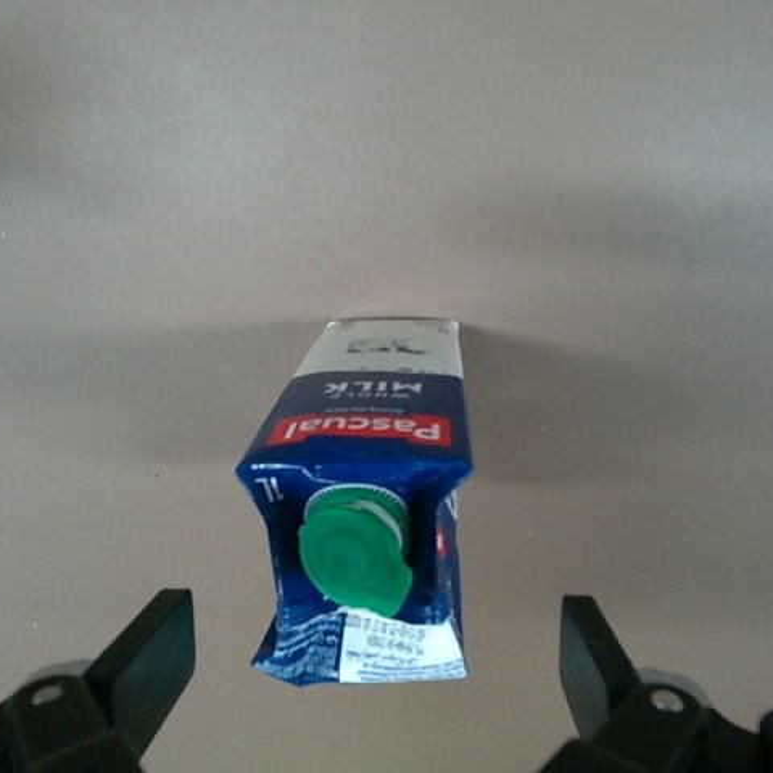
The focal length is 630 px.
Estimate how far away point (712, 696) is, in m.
0.446
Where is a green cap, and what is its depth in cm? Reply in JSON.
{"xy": [353, 538], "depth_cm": 16.8}
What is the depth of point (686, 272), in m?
0.347
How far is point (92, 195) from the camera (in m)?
0.335
